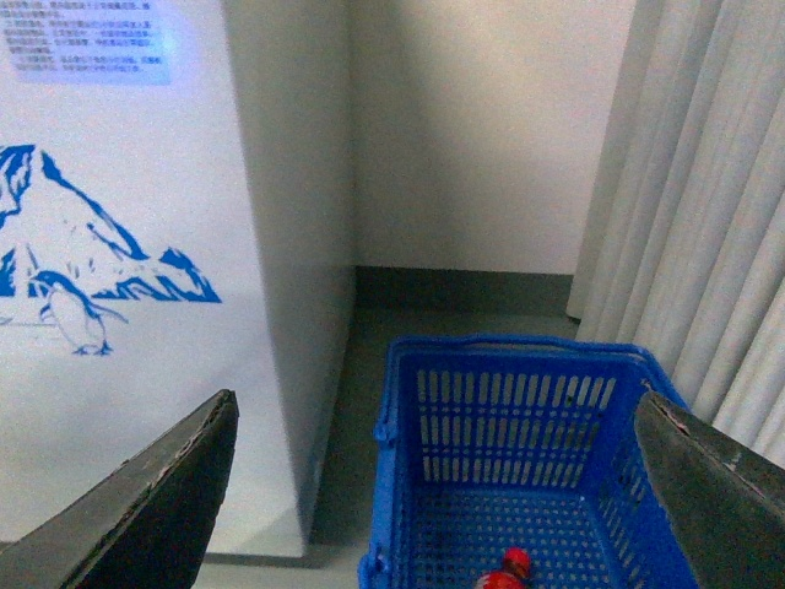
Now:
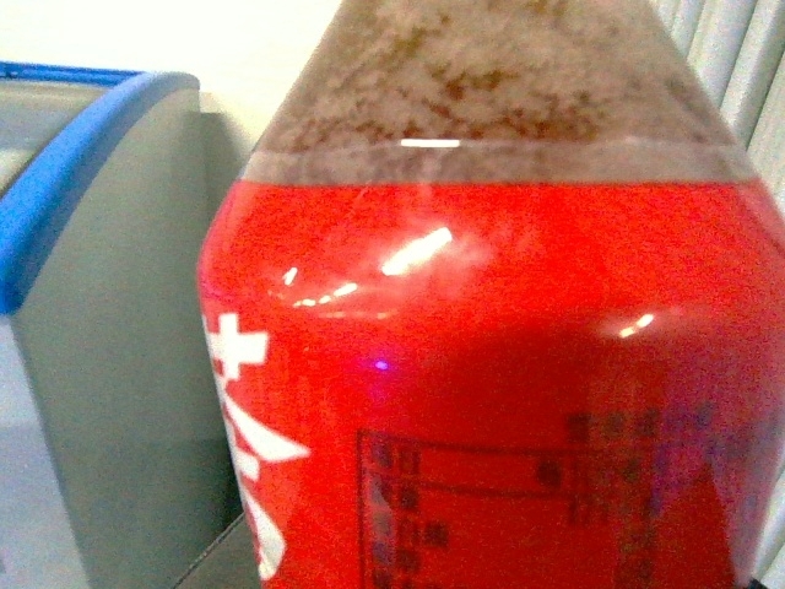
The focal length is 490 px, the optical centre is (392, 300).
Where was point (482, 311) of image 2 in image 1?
out of view
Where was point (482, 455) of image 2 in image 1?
out of view
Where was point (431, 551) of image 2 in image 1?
out of view
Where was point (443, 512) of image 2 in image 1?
out of view
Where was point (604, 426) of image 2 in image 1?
out of view
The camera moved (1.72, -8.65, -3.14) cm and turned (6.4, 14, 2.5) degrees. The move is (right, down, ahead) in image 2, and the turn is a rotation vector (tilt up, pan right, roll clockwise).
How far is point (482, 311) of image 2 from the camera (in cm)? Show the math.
Same point in image 1: out of view, so can't triangulate
Depth by eye ~ 5.4 cm
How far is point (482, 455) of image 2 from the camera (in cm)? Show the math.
Same point in image 1: out of view, so can't triangulate
Depth by eye ~ 5.2 cm
